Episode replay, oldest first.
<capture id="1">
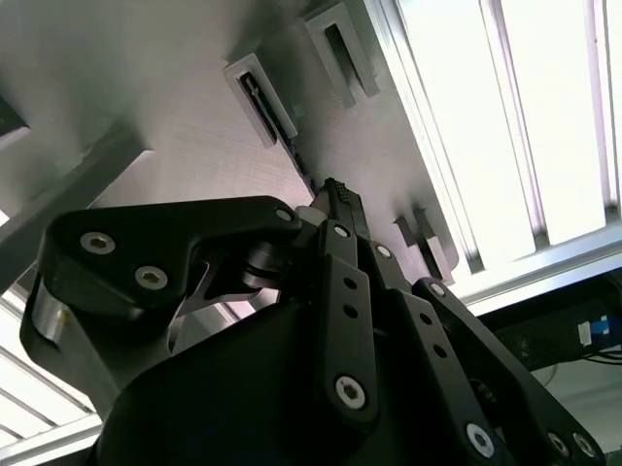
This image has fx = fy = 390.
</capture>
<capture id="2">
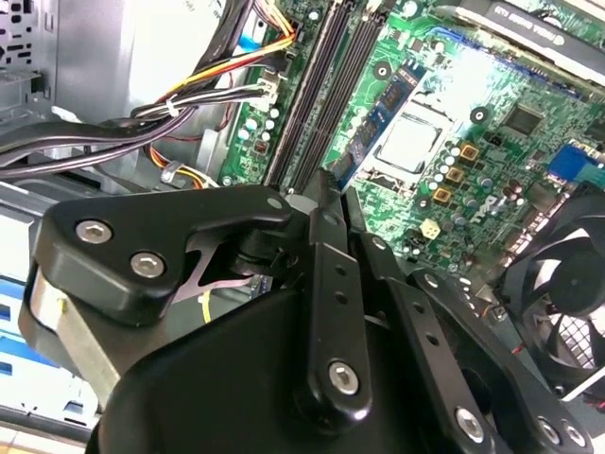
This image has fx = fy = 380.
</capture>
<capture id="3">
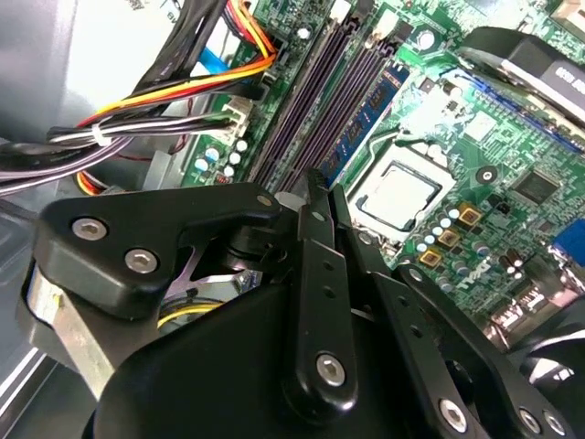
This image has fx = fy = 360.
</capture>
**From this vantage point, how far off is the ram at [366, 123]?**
Estimated at 161 mm.

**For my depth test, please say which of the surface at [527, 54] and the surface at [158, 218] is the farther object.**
The surface at [527, 54] is the more distant one.

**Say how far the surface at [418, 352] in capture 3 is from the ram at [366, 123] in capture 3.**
Approximately 109 mm.

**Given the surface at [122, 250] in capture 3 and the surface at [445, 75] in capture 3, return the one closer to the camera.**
Looks like the surface at [122, 250] in capture 3.

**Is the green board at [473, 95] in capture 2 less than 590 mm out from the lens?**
Yes

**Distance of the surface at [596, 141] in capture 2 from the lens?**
Around 257 mm.

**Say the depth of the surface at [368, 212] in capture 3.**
I'd estimate 222 mm.

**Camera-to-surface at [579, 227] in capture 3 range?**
Depth: 218 mm.

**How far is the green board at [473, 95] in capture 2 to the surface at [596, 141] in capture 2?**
Just about 94 mm.

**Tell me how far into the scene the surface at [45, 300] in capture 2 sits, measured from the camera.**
Roughly 77 mm from the viewpoint.

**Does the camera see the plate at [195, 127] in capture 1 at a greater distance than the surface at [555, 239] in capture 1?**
No

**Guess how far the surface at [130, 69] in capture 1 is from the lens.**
About 165 mm.

